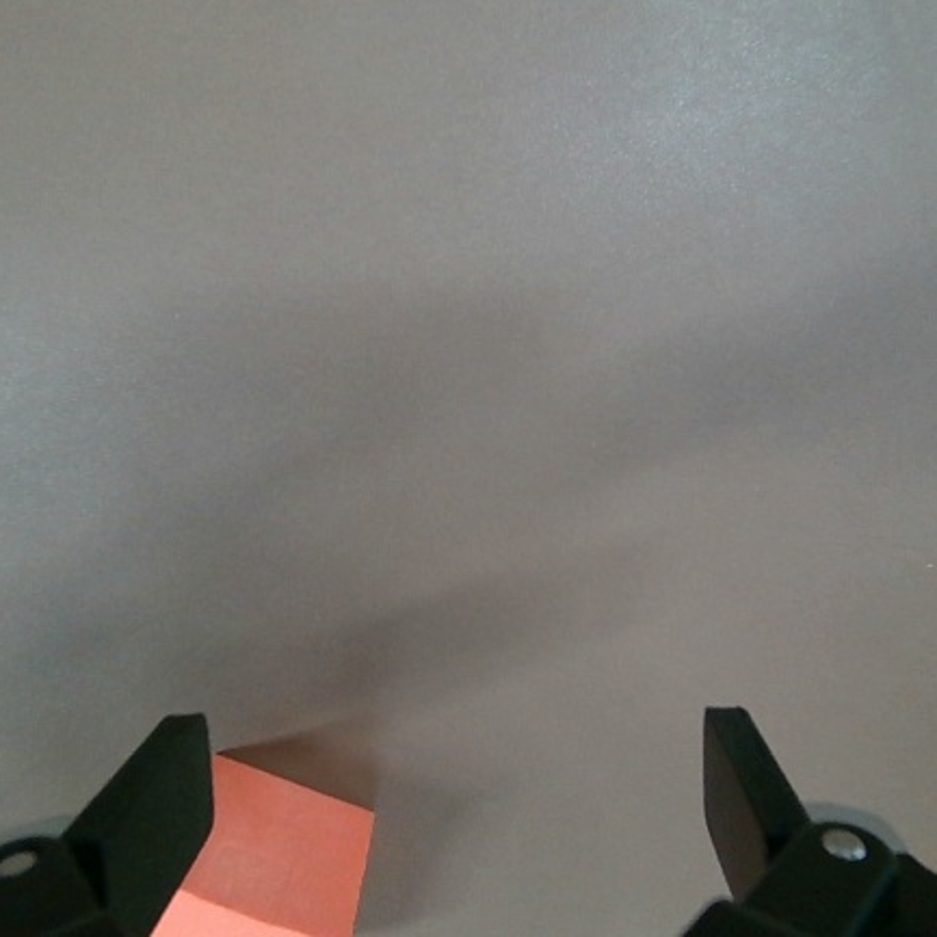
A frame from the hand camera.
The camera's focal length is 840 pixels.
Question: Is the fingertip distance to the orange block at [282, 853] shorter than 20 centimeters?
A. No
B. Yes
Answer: B

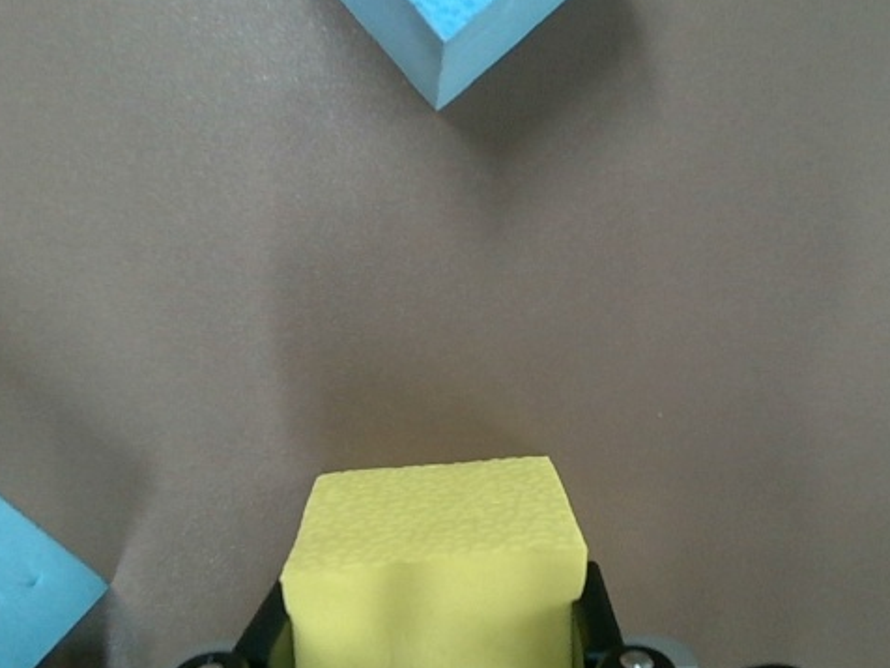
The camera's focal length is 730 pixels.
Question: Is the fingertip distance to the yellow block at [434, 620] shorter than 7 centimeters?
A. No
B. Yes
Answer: B

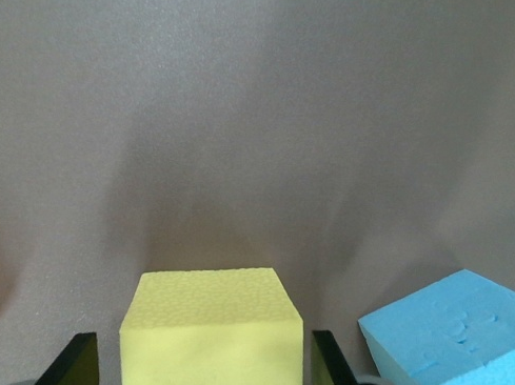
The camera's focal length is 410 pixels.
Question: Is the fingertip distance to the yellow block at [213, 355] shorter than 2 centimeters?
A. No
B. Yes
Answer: A

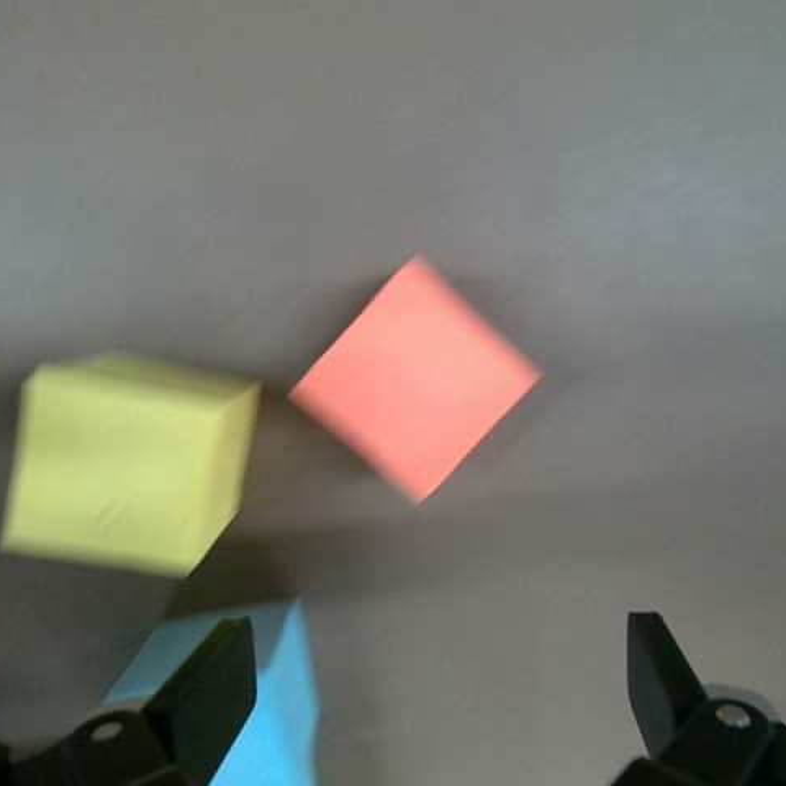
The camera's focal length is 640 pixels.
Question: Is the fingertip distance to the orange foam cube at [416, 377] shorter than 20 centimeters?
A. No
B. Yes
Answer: B

